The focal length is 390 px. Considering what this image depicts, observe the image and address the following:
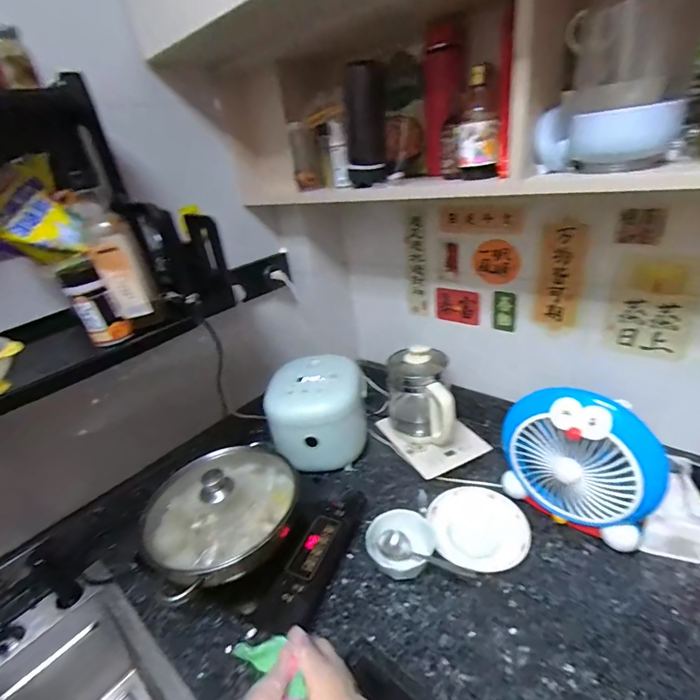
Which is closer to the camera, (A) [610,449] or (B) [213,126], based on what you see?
(A) [610,449]

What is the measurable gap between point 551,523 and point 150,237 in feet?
2.788

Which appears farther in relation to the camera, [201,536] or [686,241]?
[201,536]

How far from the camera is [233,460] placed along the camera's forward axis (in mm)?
801

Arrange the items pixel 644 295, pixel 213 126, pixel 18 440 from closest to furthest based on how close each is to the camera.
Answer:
1. pixel 644 295
2. pixel 213 126
3. pixel 18 440

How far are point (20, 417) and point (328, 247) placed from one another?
2.720 ft

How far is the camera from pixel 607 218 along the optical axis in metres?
0.641

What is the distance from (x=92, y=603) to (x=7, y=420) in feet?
1.545

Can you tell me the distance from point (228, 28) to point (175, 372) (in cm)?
83.1

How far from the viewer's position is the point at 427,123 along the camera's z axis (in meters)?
0.739

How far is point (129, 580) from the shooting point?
73.6 cm

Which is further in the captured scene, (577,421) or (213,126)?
(213,126)

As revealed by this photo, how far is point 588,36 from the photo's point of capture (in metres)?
0.503

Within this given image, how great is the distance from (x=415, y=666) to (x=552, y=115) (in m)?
0.765

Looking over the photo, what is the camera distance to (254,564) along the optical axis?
0.638 m

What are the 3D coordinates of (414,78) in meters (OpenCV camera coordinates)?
(0.114, -0.484, 0.700)

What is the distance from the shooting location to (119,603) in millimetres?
679

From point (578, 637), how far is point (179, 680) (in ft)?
1.895

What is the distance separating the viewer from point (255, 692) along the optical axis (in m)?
0.393

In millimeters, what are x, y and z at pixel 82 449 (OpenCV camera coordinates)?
(-733, 272, 1074)

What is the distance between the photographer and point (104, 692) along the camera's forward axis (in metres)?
0.729

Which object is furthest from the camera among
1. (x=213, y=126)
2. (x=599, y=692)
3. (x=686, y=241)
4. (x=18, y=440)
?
(x=18, y=440)

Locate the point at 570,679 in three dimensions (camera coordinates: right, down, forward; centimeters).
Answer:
(29.0, 43.3, 51.5)
